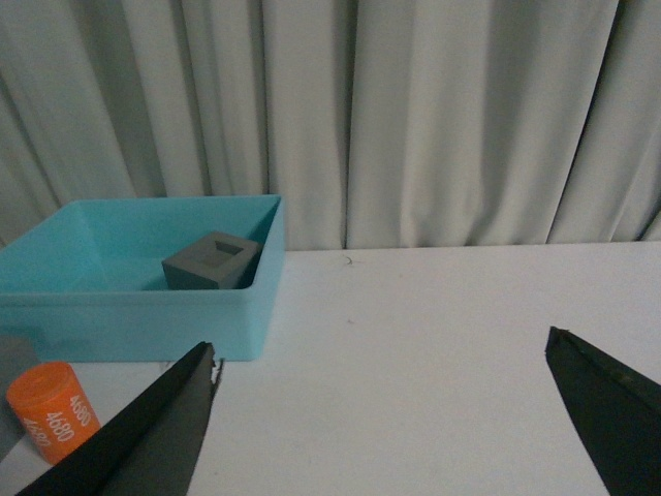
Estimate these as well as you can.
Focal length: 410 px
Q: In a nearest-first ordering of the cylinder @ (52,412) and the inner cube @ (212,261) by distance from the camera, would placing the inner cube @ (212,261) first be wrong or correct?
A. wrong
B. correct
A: A.
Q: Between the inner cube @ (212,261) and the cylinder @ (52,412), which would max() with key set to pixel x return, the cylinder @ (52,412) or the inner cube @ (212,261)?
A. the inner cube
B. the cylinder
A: A.
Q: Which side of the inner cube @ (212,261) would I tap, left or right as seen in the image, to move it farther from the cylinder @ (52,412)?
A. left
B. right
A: A.
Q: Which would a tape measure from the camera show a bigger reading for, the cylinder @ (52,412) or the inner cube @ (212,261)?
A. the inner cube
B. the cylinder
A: A.
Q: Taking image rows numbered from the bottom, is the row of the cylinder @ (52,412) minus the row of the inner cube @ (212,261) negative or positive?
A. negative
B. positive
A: A.
